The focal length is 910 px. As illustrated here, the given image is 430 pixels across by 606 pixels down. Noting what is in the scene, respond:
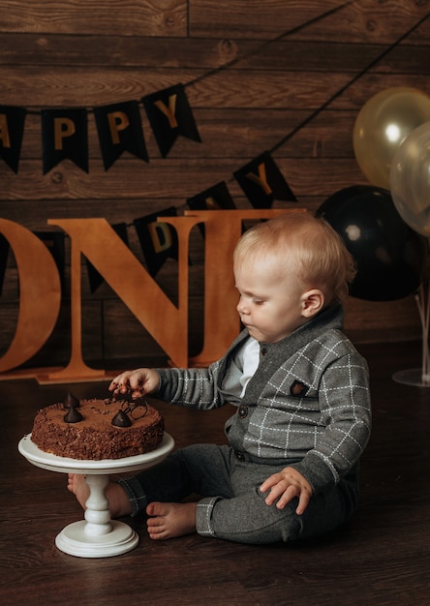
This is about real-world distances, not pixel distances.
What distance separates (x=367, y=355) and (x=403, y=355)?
129 mm

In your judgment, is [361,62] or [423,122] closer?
[423,122]

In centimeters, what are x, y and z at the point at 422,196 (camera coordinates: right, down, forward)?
(55, -29, 243)

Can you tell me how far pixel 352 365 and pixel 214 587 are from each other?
0.43 meters

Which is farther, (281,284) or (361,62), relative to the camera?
(361,62)

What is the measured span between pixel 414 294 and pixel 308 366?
1394mm

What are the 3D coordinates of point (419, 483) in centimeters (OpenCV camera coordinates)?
(43, 38, 191)

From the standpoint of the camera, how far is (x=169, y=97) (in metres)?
3.08

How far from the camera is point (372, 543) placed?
1599mm

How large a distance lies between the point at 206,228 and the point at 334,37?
0.88 meters

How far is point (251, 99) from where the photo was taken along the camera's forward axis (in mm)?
3176

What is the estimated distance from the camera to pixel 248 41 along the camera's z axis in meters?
3.15

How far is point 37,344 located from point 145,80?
3.12 feet

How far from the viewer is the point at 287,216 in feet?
5.30

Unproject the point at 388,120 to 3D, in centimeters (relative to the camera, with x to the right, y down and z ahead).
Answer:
(53, -55, 276)

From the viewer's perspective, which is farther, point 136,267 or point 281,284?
point 136,267

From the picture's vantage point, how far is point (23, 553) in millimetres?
1542

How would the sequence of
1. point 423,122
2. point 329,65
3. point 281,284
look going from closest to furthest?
point 281,284 < point 423,122 < point 329,65

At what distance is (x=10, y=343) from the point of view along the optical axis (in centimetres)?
304

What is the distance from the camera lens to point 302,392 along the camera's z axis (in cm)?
159

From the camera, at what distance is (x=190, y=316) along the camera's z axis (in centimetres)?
322

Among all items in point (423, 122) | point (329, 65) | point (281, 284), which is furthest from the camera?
point (329, 65)

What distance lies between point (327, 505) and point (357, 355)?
0.87 feet
